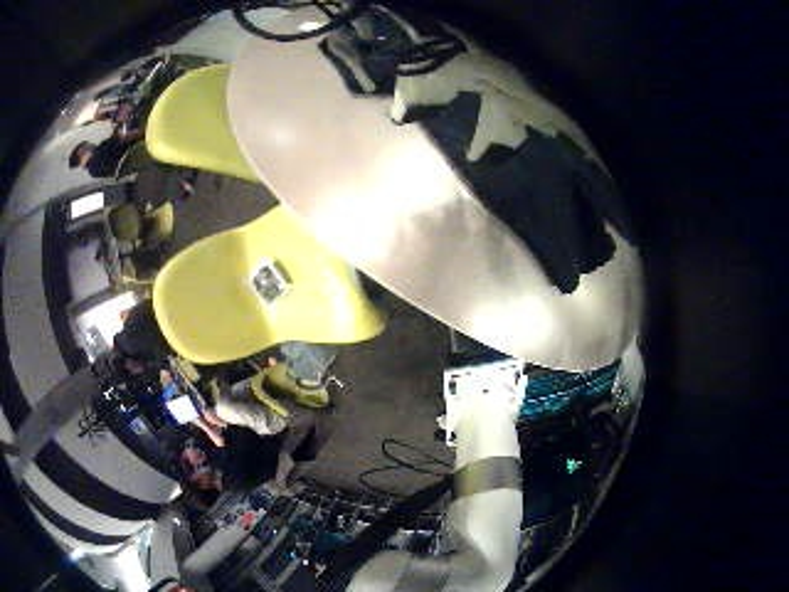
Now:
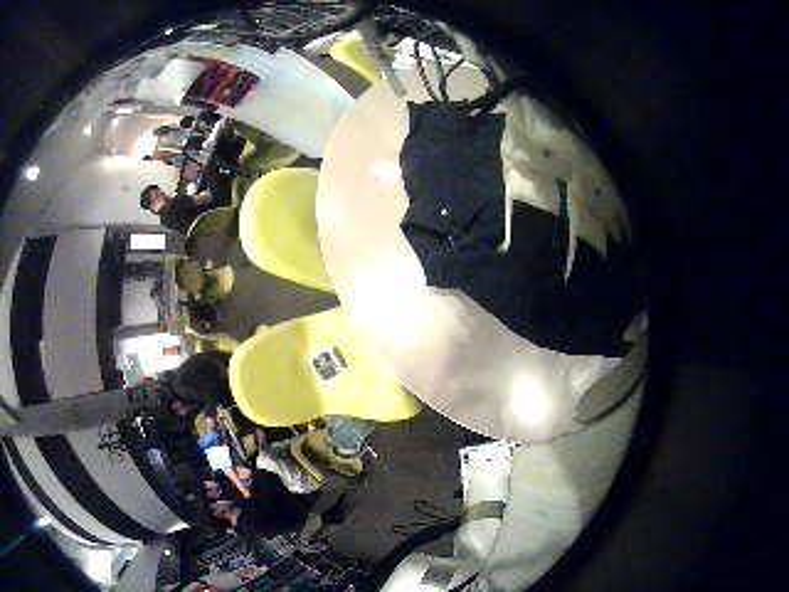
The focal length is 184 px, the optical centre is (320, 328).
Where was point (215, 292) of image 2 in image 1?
[156, 234]
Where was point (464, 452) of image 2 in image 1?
[449, 379]
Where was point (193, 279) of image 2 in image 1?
[130, 226]
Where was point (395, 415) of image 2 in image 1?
[355, 335]
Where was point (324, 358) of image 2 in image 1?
[264, 275]
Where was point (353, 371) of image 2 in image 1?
[300, 286]
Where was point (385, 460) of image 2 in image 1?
[352, 389]
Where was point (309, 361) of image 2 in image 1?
[248, 281]
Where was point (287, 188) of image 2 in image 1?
[205, 84]
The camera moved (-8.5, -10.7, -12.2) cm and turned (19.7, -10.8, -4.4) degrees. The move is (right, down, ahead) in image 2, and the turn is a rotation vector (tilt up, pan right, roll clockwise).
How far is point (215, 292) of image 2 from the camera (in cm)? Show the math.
Match in image 1: (156, 234)
Lens distortion: too large to triangulate
Estimated depth ≈ 241.8 cm
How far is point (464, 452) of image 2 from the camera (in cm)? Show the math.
Match in image 1: (449, 379)
Lens distortion: too large to triangulate
Estimated depth ≈ 27.8 cm
